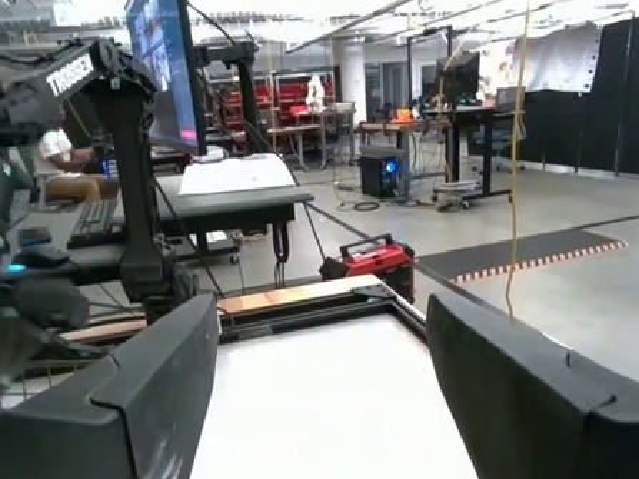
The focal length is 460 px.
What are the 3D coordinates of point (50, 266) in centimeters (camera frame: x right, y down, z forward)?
(-61.7, 6.2, 100.7)

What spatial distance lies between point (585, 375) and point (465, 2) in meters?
6.64

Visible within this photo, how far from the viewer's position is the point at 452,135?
17.675 ft

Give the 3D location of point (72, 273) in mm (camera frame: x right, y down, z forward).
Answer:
(-568, 79, 1012)

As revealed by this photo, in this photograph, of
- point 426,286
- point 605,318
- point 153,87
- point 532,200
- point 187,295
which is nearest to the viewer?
point 153,87

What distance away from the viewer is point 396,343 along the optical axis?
0.72 metres

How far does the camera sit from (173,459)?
79 mm

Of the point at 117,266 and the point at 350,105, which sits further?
the point at 350,105

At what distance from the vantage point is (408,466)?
470mm

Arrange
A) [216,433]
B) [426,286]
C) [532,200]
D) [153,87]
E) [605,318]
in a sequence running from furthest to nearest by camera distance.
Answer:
[532,200]
[426,286]
[605,318]
[153,87]
[216,433]

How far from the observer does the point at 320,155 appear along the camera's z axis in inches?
239.47

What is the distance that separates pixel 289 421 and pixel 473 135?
565.4 cm

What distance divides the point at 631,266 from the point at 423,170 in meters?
2.92

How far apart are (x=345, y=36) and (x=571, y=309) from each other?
4272 millimetres

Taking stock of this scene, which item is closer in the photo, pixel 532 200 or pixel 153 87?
pixel 153 87

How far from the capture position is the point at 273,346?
2.377 feet

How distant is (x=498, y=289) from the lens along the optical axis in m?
3.19

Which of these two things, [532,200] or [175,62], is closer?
[175,62]

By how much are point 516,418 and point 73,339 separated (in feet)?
2.67

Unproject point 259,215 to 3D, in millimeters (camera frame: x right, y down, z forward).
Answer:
(-158, -63, 1194)

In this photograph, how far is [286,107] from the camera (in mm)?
5867

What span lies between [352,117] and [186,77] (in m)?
5.03

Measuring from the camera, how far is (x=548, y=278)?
337.1cm
